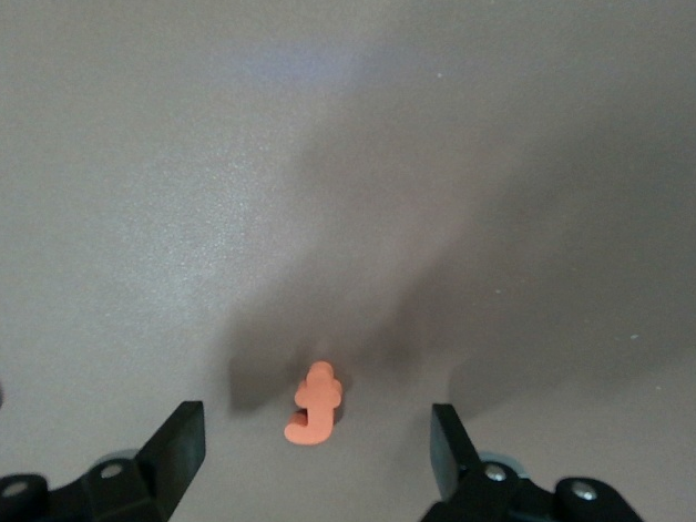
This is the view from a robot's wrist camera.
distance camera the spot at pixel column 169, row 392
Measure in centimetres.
16.7 centimetres
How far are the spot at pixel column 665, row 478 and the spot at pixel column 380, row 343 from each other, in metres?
0.122 metres
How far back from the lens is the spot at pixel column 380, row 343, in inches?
6.2 inches
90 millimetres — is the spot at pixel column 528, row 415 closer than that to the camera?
No
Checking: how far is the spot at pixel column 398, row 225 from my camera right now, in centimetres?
15.0 centimetres
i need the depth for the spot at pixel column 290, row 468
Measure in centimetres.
17.1 centimetres
